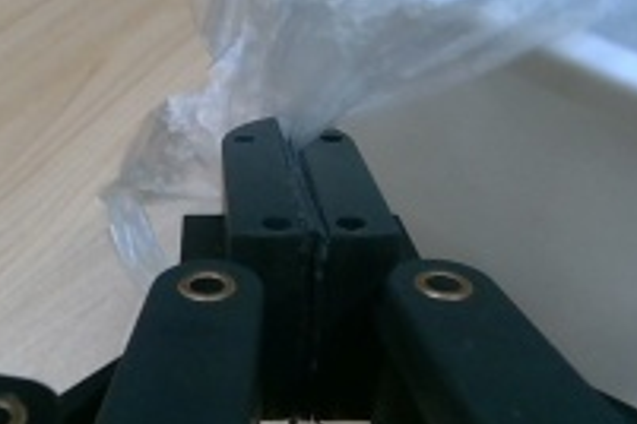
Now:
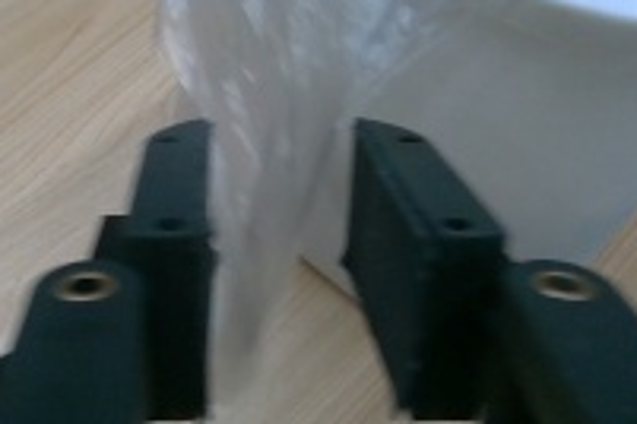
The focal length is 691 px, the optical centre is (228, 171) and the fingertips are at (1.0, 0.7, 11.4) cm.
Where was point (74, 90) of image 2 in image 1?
[92, 140]
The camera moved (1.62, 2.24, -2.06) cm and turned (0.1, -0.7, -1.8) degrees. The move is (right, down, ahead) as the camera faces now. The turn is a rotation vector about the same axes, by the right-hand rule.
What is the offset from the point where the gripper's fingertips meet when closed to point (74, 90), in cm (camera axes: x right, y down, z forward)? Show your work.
Same point in image 1: (92, 140)
Lens distortion: small
With the camera's turn undone = (92, 140) rotated by (-0.1, 0.7, 1.8) degrees = (102, 137)
Parallax in y = 137 - 90 = 47 px
Pixels from centre = 137 - 171 = -34 px
Depth = (focal length * move down - pixels from centre * move ahead) / parallax = (691 * 2.24 - (-34) * (-2.06)) / 47 = (1547.84 - 70.04) / 47 = 1477.8 / 47 = 31.4 cm
Right of the camera = (x - centre x) * depth / focal length = (74 - 228) * 31.4 / 691 = -7.0 cm
Down from the camera = (y - centre y) * depth / focal length = (90 - 171) * 31.4 / 691 = -3.7 cm
Offset = (right, down, depth) - fingertips = (-7.0, -3.7, 31.4) - (1.0, 0.7, 11.4) = (-8.0, -4.4, 20.0) cm
Between the fingers? no
